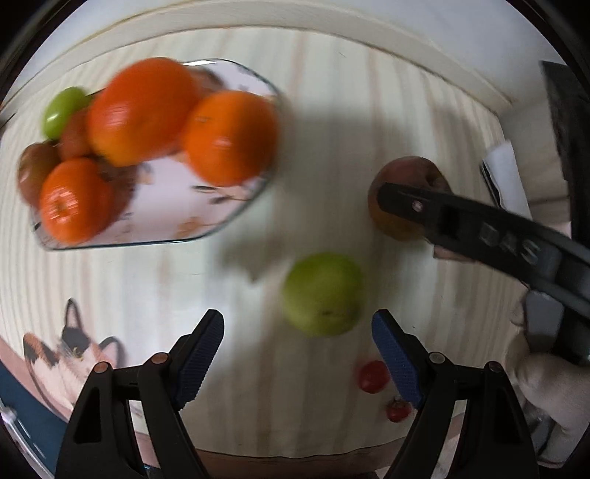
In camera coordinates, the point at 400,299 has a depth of 186 millimetres.
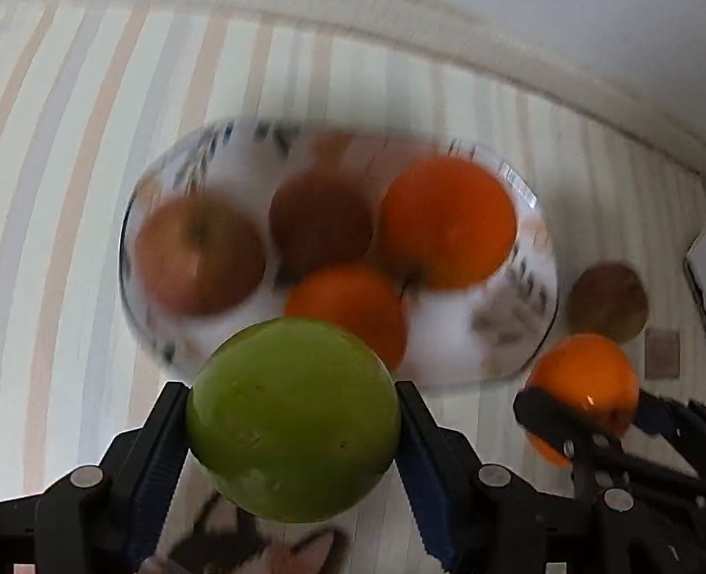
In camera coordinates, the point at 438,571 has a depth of 256 millimetres.
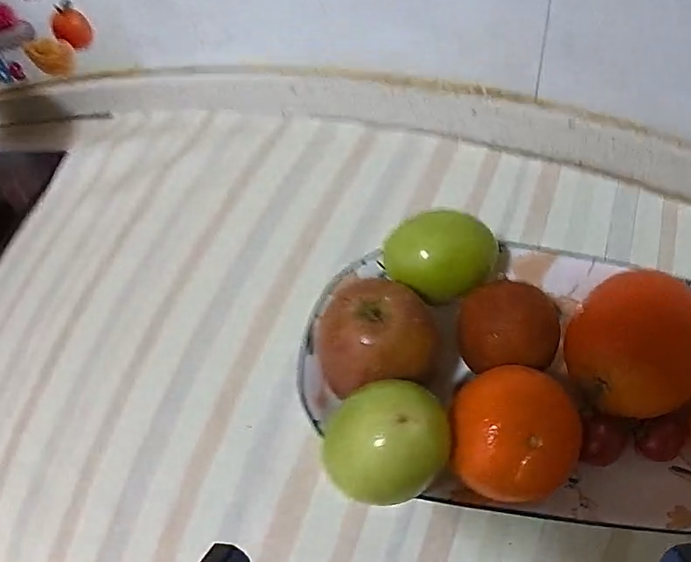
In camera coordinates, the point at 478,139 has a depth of 404 millimetres.
